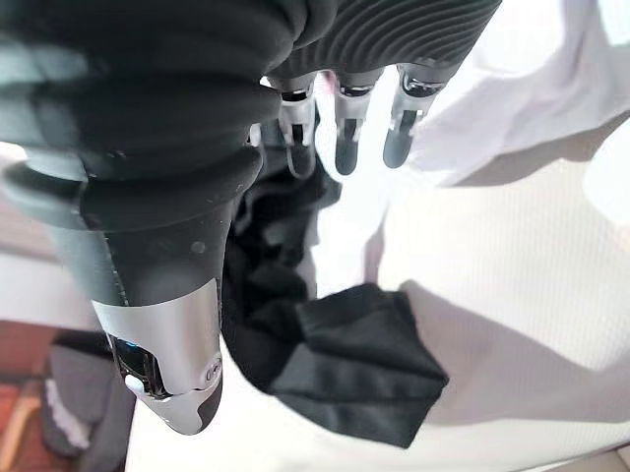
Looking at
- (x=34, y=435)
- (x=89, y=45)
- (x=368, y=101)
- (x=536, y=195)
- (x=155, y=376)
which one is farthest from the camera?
(x=34, y=435)

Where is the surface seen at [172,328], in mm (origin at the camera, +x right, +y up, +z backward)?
(-30, -18, -73)

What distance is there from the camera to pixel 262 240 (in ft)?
1.077

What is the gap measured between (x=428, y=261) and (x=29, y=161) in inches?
9.60

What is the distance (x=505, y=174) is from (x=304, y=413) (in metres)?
0.213

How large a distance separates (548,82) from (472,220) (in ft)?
0.313

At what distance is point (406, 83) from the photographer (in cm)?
11.4

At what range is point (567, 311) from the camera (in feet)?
0.683

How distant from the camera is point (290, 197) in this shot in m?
0.317

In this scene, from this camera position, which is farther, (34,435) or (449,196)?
(34,435)

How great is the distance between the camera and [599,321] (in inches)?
7.95

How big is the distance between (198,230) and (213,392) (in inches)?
2.19

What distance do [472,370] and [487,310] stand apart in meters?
0.055

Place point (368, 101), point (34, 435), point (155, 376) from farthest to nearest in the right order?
1. point (34, 435)
2. point (368, 101)
3. point (155, 376)

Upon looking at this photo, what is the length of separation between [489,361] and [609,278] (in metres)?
0.095

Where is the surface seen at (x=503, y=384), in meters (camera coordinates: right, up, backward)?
(0.156, -0.104, -0.242)

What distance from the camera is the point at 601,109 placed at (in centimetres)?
15.7

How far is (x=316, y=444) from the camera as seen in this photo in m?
0.357

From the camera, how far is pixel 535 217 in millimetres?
204

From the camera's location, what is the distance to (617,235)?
0.607ft

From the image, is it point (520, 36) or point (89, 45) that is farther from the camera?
point (520, 36)

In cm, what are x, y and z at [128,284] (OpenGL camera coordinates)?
(-3.5, -0.7, -6.3)

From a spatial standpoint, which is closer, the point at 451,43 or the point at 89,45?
the point at 89,45
